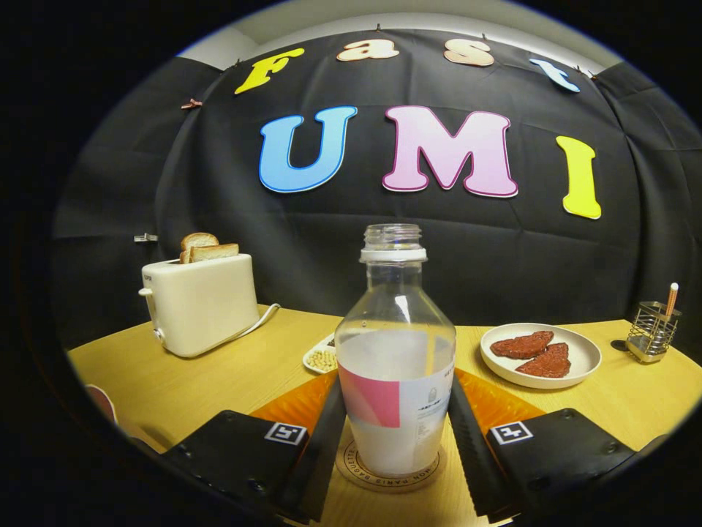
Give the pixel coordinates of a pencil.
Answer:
(672, 301)

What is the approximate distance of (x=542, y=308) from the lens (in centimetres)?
46.3

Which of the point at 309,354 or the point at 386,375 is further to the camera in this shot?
the point at 309,354

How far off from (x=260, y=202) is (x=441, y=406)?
719mm

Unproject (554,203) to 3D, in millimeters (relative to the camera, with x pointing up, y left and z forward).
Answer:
(186, -500, 426)

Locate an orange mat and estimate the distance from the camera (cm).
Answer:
(500,401), 7.8 cm

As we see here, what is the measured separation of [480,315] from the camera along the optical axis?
1.693ft

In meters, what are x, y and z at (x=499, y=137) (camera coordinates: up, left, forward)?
(0.385, -0.356, 0.451)

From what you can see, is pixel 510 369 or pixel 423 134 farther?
pixel 423 134

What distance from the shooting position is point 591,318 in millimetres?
409

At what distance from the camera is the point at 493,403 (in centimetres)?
7.8

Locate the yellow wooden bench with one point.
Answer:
(169, 388)

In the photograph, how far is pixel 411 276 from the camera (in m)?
0.10

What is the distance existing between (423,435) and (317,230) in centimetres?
58.1

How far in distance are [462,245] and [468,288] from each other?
4.67 inches

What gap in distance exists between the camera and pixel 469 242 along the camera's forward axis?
1.663 ft

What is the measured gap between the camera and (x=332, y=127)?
1.898 ft

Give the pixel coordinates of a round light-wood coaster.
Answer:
[391, 482]

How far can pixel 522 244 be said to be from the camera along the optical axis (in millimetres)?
467

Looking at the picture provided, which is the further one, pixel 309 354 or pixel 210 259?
pixel 210 259

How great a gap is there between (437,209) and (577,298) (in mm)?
487
